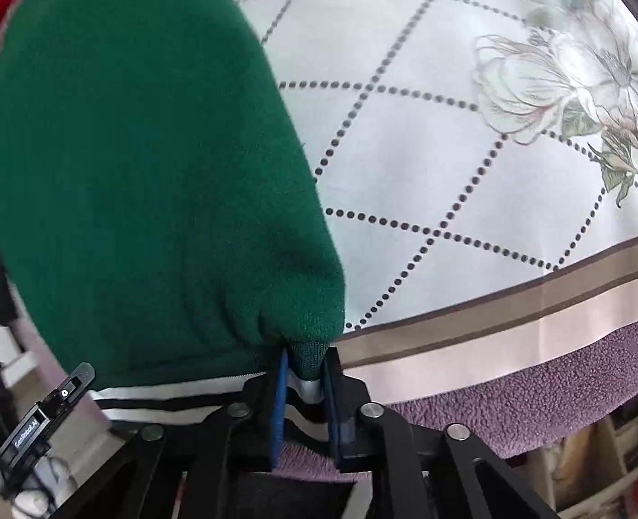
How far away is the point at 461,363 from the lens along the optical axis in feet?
0.366

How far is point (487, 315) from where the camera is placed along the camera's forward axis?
0.104 m

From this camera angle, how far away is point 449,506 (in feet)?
0.145

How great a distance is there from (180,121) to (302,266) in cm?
7.7

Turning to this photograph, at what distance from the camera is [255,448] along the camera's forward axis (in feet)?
0.199

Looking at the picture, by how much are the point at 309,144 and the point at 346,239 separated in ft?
0.132

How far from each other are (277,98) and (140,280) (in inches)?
4.12

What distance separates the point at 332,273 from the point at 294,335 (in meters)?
0.029

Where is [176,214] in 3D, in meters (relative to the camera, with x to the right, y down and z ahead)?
(-0.060, -0.020, 0.108)

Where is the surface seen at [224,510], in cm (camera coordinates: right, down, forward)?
(-1.9, 5.2, 3.9)

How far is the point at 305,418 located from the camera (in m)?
0.108

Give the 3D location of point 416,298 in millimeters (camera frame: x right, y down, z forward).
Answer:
(41, 16, 112)

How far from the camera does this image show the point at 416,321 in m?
0.115

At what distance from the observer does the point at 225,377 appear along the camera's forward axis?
4.97 inches

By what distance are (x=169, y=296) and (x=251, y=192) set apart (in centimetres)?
6.6

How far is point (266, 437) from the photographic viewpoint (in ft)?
0.213

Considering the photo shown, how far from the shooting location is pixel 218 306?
117 mm

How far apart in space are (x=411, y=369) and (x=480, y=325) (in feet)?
0.126

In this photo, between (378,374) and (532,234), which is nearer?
(532,234)
